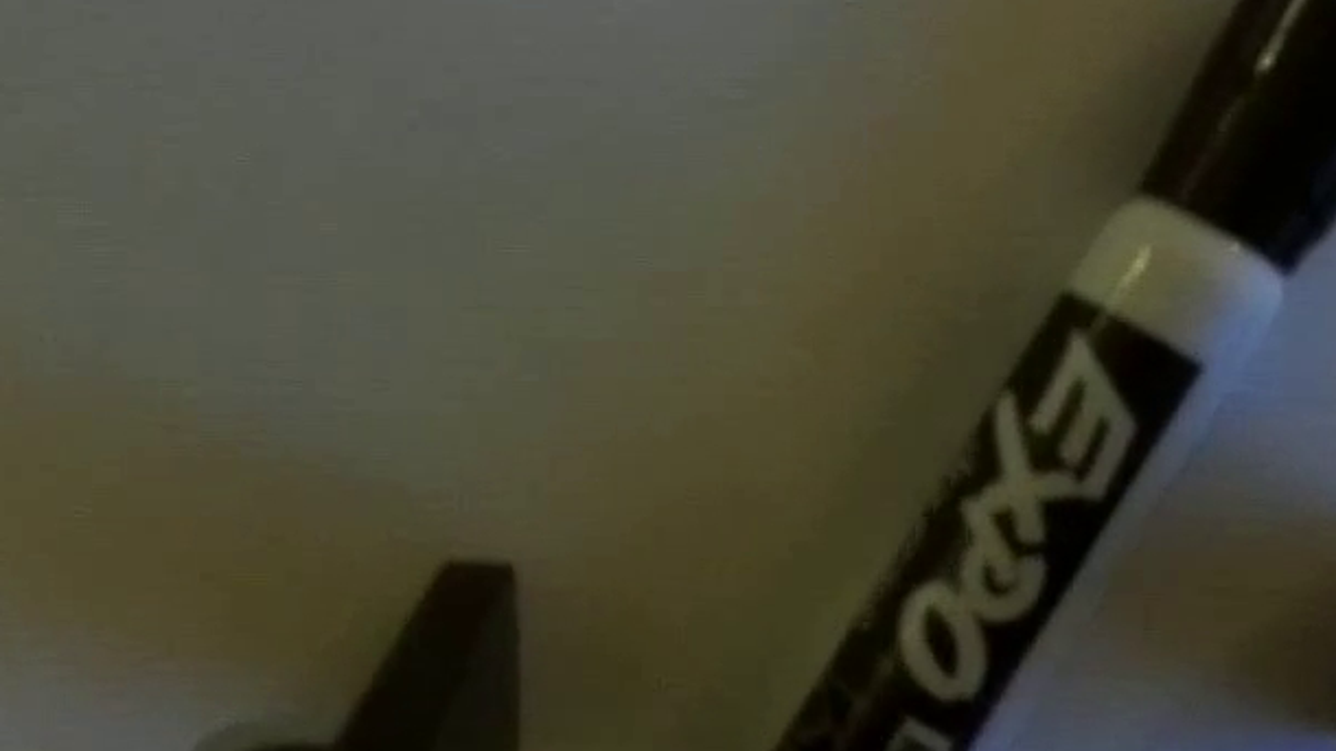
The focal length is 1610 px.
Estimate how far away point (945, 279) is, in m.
0.152
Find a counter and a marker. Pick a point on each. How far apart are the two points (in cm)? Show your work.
Counter: pixel (93, 117), depth ≈ 14.6 cm
Marker: pixel (1039, 500), depth ≈ 14.0 cm
Gap across the image ≈ 9.1 cm
Depth gap = 14.6 − 14.0 = 0.6 cm
Straight-line distance = √(gap across the image² + depth gap²) = √(9.1² + 0.6²) = 9.1 cm
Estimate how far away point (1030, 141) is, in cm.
15.0
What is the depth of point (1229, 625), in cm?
16.0
